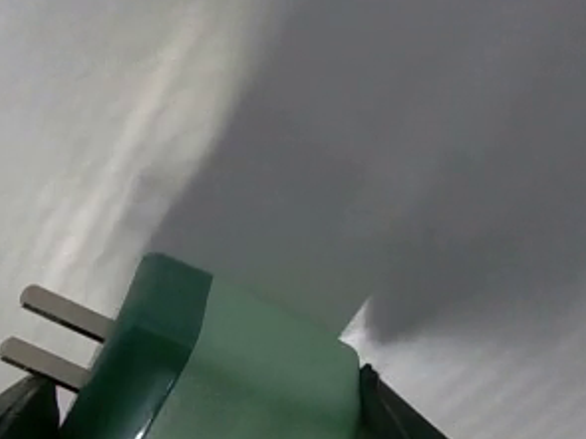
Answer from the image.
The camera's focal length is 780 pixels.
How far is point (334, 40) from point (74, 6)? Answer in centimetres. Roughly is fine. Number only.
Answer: 5
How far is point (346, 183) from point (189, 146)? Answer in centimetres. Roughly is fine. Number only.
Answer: 3
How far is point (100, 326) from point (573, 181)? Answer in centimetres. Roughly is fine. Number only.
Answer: 8
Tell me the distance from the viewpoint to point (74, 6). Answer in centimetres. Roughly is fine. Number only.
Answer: 14
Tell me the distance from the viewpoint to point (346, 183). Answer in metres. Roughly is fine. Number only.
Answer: 0.14
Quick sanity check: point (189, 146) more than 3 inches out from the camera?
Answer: Yes
